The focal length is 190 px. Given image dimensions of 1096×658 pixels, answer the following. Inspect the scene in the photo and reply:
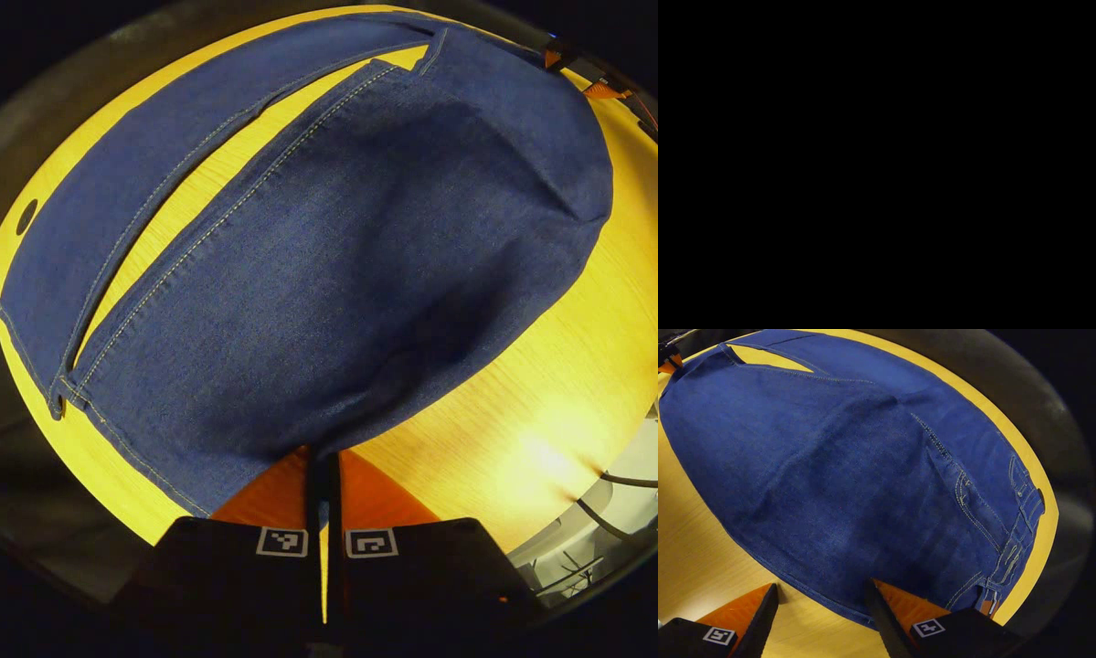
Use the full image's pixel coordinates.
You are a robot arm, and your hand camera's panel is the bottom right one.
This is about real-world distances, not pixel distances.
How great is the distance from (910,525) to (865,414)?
116mm

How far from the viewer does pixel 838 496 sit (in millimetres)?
139

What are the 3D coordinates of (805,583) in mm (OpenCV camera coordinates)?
(-49, 75, 115)

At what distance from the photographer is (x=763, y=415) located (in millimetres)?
141

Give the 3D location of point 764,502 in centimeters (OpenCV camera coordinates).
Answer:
(-8.4, 0.7, 12.2)

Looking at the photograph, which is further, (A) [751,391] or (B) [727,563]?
(A) [751,391]

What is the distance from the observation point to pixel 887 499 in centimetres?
15.0

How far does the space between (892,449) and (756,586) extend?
177 millimetres

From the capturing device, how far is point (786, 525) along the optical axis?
12.3 centimetres

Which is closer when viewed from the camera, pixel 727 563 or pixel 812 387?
pixel 727 563

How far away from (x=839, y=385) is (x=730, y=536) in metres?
0.20

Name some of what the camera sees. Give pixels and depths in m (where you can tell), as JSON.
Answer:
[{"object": "jeans", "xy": [841, 466], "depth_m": 0.144}, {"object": "waistband", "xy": [1018, 525]}]

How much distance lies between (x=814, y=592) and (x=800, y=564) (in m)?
0.03

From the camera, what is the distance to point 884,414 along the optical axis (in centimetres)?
16.5

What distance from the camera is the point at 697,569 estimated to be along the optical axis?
0.09 meters

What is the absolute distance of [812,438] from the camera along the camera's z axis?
14.0 cm

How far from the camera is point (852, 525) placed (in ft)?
0.45
